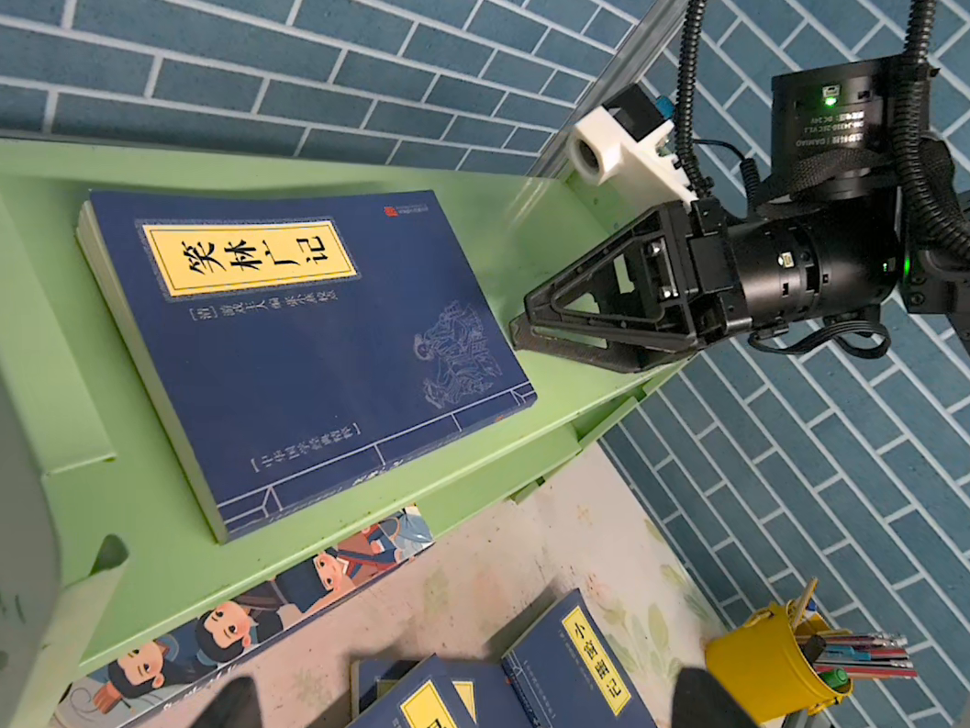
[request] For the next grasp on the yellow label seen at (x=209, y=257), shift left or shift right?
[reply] Left.
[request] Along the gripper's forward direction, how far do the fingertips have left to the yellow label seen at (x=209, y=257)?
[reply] 17.8 cm.
